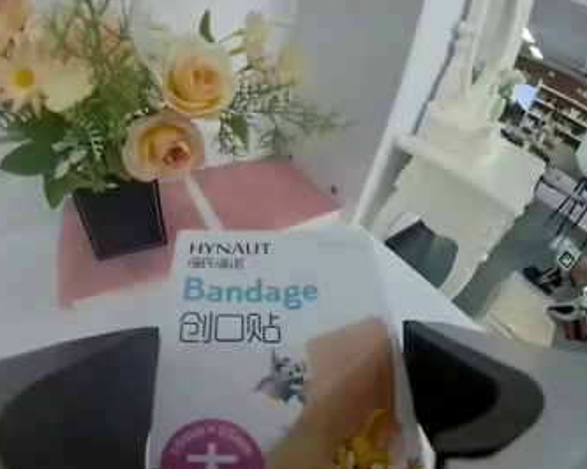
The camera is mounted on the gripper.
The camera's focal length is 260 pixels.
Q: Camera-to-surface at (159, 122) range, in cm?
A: roughly 11.2 cm
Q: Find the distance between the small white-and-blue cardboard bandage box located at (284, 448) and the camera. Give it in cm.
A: roughly 7.6 cm
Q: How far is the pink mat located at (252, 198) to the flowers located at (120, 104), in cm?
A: roughly 32.5 cm
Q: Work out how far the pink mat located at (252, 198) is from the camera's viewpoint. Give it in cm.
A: roughly 42.4 cm
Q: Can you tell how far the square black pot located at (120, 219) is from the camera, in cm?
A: roughly 25.5 cm
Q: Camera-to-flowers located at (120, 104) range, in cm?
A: roughly 9.9 cm
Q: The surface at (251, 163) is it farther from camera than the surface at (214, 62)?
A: yep
